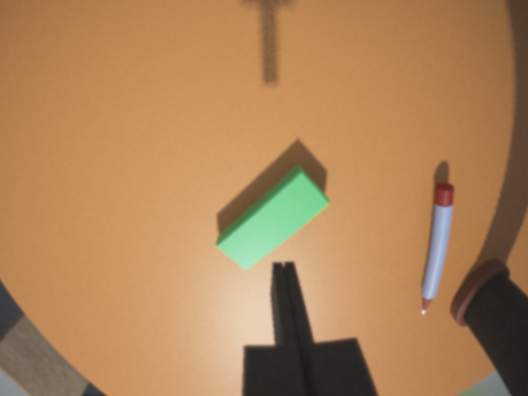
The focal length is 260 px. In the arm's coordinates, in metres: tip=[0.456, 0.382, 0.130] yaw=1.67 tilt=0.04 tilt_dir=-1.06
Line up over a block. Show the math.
Block: pixel (273, 219)
Where the gripper would land: (274, 217)
Error right in the picture ≈ 0.000 m
Error up in the picture ≈ -0.001 m
Picture right, in the arm's axes = (cos(yaw), sin(yaw)) = (cos(1.67), sin(1.67)) = (-0.099, 0.995)
Picture up, in the arm's axes = (-sin(yaw), cos(yaw)) = (-0.995, -0.099)
Move = error right × picture right + error up × picture up = 0.000 × (-0.099, 0.995) + (-0.001) × (-0.995, -0.099) = (0.001, 0.000) m
Goal = tip + move = (0.456, 0.382) + (0.001, 0.000) = (0.457, 0.382) m
Length of the move = √(0.001² + 0.000²) = 0.001 m
Lined up to begin with (within 0.02 m)? 0.001 < 0.02, so yes
